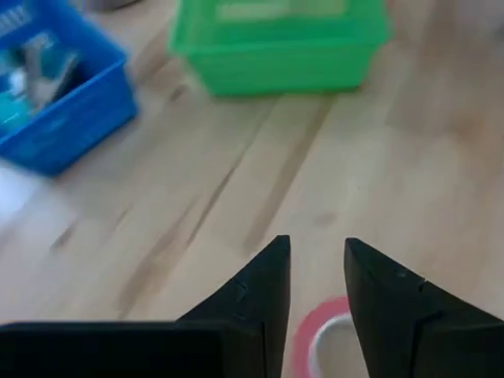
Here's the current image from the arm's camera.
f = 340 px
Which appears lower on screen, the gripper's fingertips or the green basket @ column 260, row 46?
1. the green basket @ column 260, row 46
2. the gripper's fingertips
2.
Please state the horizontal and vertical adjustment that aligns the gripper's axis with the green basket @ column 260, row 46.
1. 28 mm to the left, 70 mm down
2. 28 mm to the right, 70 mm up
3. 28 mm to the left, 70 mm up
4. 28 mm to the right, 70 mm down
3.
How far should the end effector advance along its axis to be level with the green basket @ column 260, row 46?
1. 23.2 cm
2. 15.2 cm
2.
